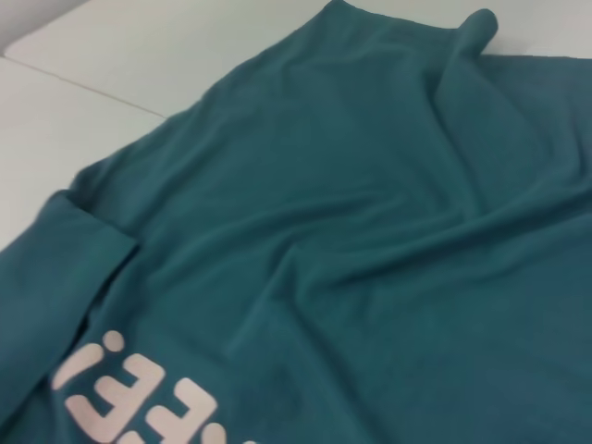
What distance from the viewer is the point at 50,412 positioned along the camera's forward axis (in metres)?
0.327

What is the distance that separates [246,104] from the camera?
53.6cm

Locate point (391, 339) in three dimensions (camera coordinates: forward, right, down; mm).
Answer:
(333, 54, 68)

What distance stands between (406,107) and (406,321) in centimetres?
21.9

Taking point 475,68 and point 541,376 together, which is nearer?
point 541,376

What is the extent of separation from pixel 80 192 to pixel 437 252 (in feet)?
0.950

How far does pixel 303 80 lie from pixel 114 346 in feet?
1.042

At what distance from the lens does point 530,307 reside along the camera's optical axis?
335 mm

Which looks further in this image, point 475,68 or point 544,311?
point 475,68

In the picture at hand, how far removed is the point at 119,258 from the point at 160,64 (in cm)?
31.9

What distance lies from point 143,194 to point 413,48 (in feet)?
0.977

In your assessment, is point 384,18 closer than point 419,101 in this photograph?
No

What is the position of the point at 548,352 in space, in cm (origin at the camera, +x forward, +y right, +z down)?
(31.3, 13.7, 7.1)

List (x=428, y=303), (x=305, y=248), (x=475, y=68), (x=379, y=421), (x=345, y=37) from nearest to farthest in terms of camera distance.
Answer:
(x=379, y=421)
(x=428, y=303)
(x=305, y=248)
(x=475, y=68)
(x=345, y=37)

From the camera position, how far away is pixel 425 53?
0.545 metres

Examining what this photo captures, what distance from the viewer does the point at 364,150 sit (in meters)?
0.462

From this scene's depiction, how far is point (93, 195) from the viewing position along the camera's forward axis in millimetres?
470

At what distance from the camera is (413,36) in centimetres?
57.6

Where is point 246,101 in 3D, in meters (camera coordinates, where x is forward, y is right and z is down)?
(0.540, -0.053, -0.119)

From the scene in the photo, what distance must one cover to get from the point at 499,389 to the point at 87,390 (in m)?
0.232

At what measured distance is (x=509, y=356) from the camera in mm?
315

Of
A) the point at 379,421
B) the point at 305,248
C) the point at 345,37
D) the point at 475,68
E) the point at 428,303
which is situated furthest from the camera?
the point at 345,37

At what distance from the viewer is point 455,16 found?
607 millimetres
